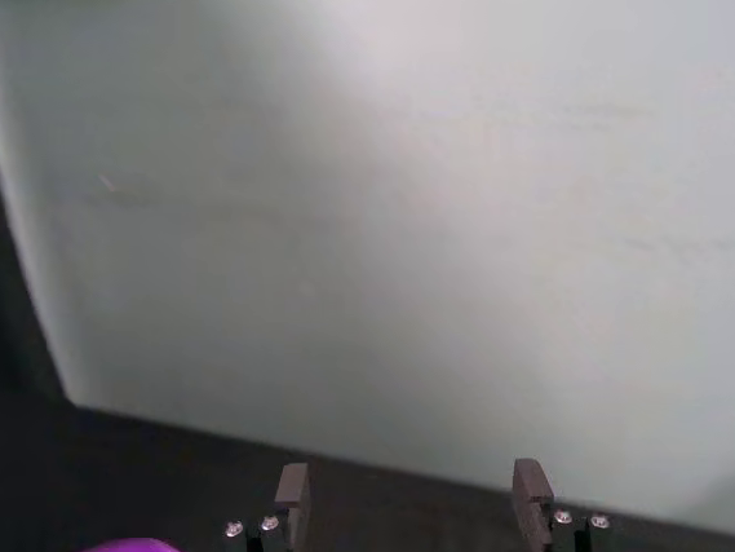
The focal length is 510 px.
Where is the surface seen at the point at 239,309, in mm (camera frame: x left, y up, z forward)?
(192, -51, 768)

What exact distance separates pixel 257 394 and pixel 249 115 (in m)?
0.419

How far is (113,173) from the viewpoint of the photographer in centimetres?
77.2

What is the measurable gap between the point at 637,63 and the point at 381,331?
1.437 feet

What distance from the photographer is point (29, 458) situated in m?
0.422

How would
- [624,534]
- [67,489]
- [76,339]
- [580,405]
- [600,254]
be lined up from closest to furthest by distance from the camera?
1. [624,534]
2. [67,489]
3. [600,254]
4. [580,405]
5. [76,339]

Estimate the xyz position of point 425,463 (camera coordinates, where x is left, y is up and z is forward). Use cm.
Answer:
(-8.7, -28.1, 75.2)

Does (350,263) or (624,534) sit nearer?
(624,534)

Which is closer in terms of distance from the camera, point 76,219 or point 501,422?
point 501,422

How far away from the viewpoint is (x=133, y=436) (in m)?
0.447

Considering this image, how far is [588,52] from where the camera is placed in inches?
21.44

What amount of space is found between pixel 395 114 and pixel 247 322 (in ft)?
1.224

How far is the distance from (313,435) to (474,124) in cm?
51.4

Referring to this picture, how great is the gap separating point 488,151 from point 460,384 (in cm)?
31.2

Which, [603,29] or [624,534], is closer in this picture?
[624,534]

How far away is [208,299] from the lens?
0.780 metres

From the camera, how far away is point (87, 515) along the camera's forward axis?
0.362m

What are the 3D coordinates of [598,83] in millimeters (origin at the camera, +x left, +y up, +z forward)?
(-250, 208, 549)

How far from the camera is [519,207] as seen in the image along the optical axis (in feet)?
2.004

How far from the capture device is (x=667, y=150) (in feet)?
1.797

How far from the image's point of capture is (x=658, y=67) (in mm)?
529

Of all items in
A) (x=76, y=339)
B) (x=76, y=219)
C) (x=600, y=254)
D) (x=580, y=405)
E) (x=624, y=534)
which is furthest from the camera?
(x=76, y=339)

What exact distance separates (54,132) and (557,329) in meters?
0.787
